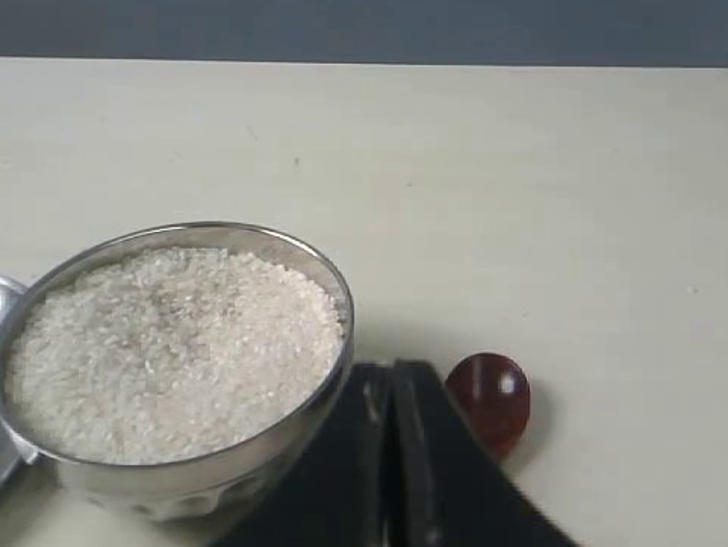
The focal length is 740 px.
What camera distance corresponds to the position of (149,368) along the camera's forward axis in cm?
30.0

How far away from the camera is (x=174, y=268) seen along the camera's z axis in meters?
0.348

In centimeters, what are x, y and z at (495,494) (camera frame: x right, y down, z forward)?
(1.4, 2.3, 8.0)

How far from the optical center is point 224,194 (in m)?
0.498

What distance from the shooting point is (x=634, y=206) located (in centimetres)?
48.0

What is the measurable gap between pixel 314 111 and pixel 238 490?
1.267 feet

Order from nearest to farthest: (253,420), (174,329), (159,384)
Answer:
(253,420) < (159,384) < (174,329)

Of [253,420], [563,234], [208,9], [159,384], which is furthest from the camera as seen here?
[208,9]

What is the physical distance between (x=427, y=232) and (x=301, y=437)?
214 mm

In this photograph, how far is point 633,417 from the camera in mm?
345

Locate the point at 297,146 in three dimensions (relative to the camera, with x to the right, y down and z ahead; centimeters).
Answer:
(-4.9, -9.4, 54.8)

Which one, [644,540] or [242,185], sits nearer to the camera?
[644,540]

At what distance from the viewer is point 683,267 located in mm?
430

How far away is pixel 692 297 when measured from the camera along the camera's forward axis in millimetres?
408

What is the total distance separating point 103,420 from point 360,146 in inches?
12.66

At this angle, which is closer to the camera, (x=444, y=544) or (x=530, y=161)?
(x=444, y=544)

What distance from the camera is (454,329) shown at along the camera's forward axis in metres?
0.392

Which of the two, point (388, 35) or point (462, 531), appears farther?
point (388, 35)

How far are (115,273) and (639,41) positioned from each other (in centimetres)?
78.3

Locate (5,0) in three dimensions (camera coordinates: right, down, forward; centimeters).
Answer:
(-41.7, -31.8, 87.4)

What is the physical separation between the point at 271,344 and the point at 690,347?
215mm

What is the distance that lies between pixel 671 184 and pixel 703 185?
2.1cm

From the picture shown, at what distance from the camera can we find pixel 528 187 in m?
0.500
